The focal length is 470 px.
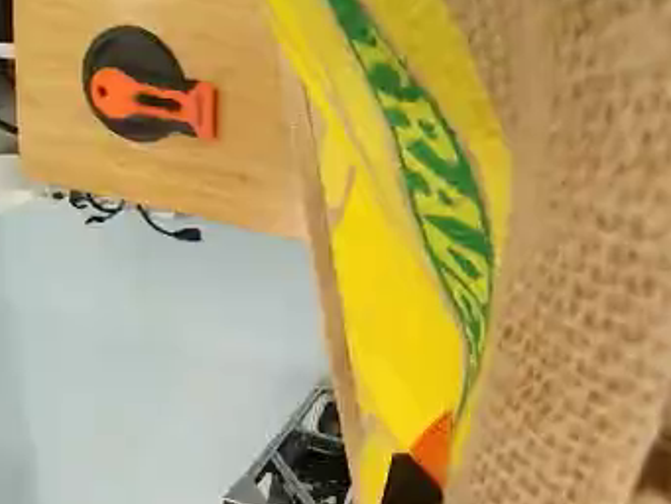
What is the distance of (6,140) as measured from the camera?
806 mm

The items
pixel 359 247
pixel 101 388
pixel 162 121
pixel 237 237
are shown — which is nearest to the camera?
pixel 359 247

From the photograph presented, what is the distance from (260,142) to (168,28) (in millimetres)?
111

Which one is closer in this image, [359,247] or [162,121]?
[359,247]

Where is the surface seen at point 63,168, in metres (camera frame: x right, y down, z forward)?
(-0.239, -0.068, 0.530)

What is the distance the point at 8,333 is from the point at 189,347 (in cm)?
49.6

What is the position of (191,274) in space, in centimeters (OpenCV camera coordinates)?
(-34.1, 6.6, 130.2)

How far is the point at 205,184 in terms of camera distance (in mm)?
496

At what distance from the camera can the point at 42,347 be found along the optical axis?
4.769ft

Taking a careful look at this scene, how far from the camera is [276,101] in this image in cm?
46.8

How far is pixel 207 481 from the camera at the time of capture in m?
1.391

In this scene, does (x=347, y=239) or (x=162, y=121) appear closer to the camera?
(x=347, y=239)

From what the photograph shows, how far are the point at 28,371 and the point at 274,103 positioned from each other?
135.2 centimetres

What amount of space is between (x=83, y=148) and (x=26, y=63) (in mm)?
79

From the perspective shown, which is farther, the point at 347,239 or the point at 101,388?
the point at 101,388

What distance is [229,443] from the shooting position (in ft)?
4.436

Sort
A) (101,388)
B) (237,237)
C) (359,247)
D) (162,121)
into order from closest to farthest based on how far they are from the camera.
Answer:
(359,247)
(162,121)
(237,237)
(101,388)

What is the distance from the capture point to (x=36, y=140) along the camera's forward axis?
1.742 feet

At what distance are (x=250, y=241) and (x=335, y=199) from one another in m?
0.962

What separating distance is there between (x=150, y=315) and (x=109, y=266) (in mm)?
148

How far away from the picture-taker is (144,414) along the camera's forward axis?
55.32 inches

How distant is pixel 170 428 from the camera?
1.392 meters

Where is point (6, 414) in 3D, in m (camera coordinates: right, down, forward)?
(-0.915, 0.474, 1.524)
